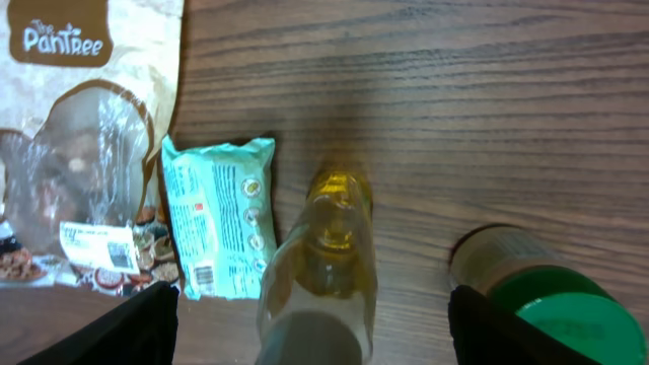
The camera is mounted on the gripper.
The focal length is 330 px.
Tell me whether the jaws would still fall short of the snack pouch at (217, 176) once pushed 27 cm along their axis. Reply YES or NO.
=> NO
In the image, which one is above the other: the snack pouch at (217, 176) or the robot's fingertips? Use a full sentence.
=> The snack pouch at (217, 176) appears above the robot's fingertips in the image.
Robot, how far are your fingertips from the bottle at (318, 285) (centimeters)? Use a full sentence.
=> Measured from the fingertips, the bottle at (318, 285) is 1.1 cm away.
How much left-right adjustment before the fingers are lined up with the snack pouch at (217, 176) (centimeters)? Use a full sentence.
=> I need to move sideways to line up with the snack pouch at (217, 176), and the move is 6.7 cm to the left.
